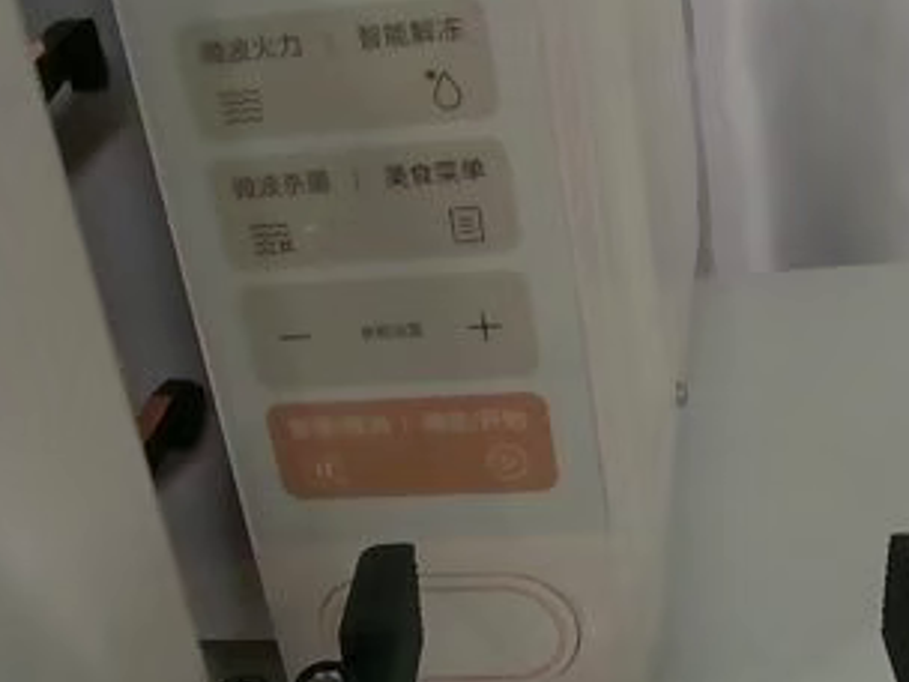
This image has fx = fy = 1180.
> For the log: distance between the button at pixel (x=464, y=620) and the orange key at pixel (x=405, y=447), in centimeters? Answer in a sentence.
Measured in 3D, the distance from the button at pixel (x=464, y=620) to the orange key at pixel (x=405, y=447) is 4.4 cm.
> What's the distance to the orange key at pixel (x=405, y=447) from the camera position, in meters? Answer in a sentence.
Looking through the camera, the orange key at pixel (x=405, y=447) is about 0.238 m away.
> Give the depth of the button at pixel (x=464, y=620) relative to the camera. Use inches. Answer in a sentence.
The range from the camera to the button at pixel (x=464, y=620) is 9.9 in.
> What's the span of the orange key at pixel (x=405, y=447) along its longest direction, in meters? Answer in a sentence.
Based on the photo, the length of the orange key at pixel (x=405, y=447) is estimated at 0.057 m.
